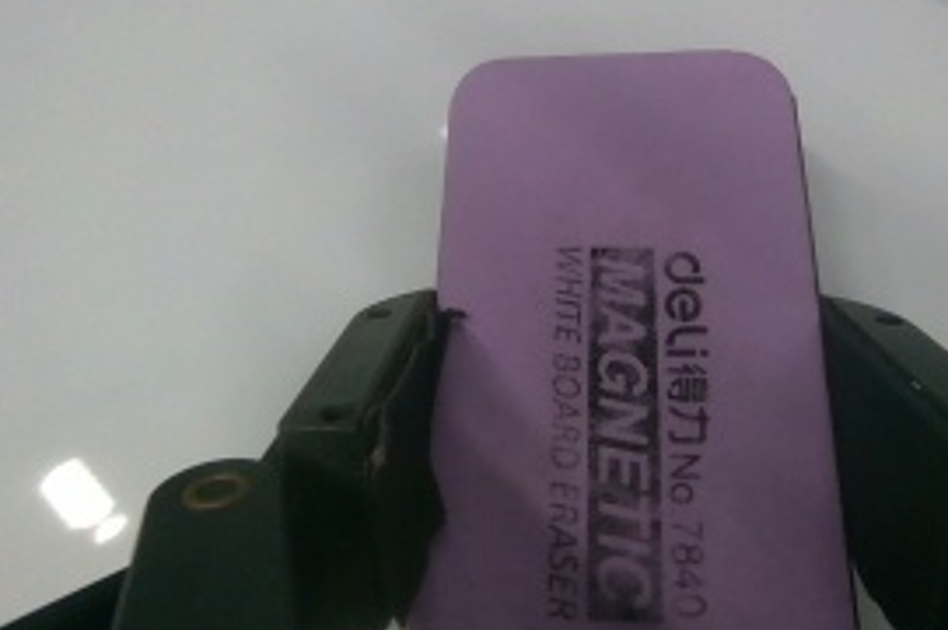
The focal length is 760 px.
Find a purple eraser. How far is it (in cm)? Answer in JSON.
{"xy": [634, 603], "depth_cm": 7.6}
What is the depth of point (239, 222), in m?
0.141
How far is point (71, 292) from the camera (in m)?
0.138
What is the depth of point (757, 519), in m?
0.078
